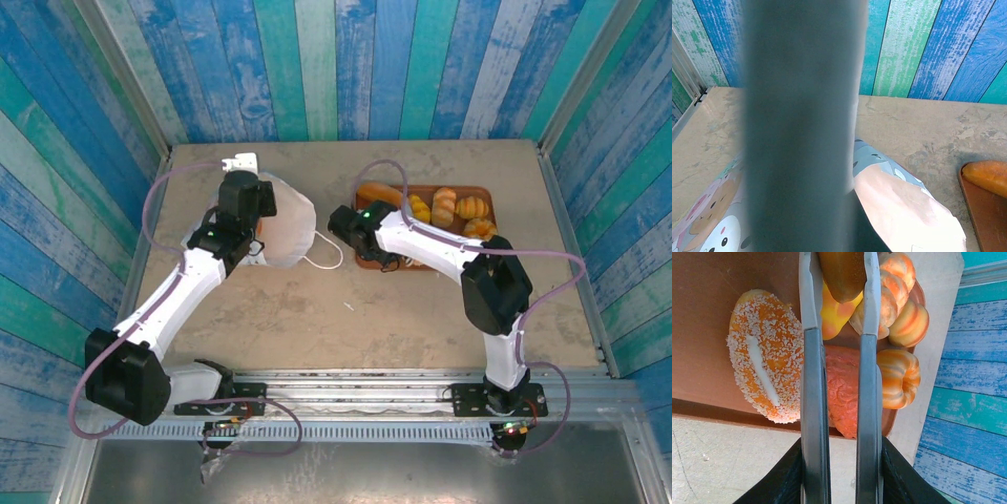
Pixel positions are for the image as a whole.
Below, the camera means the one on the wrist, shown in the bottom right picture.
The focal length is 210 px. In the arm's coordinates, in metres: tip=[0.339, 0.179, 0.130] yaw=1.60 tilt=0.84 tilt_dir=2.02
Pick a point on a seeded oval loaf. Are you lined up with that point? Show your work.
Seeded oval loaf: at (766, 375)
Where the gripper would land, going straight down: (766, 408)
Offset right in the image ≈ -0.002 m
Offset up in the image ≈ 0.025 m
Image right, in the arm's axes = (cos(yaw), sin(yaw)) = (cos(1.60), sin(1.60)) = (-0.029, 1.000)
Image up, in the arm's axes = (-sin(yaw), cos(yaw)) = (-1.000, -0.029)
Move = offset right × image right + offset up × image up = -0.002 × (-0.029, 1.000) + 0.025 × (-1.000, -0.029) = (-0.025, -0.003) m
New position = tip + move = (0.339, 0.179) + (-0.025, -0.003) = (0.314, 0.176) m
Distance to move = √((-0.025)² + (-0.003)²) = 0.025 m
Lined up (within 0.02 m)? 0.025 ≥ 0.02, so no
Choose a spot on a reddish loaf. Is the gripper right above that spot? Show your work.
Reddish loaf: at (842, 388)
Where the gripper would land, going straight down: (766, 408)
Offset right in the image ≈ 0.079 m
Offset up in the image ≈ 0.001 m
Image right, in the arm's axes = (cos(yaw), sin(yaw)) = (cos(1.60), sin(1.60)) = (-0.029, 1.000)
Image up, in the arm's axes = (-sin(yaw), cos(yaw)) = (-1.000, -0.029)
Move = offset right × image right + offset up × image up = 0.079 × (-0.029, 1.000) + 0.001 × (-1.000, -0.029) = (-0.003, 0.079) m
New position = tip + move = (0.339, 0.179) + (-0.003, 0.079) = (0.336, 0.258) m
Distance to move = √((-0.003)² + 0.079²) = 0.079 m
Lined up (within 0.02 m)? 0.079 ≥ 0.02, so no
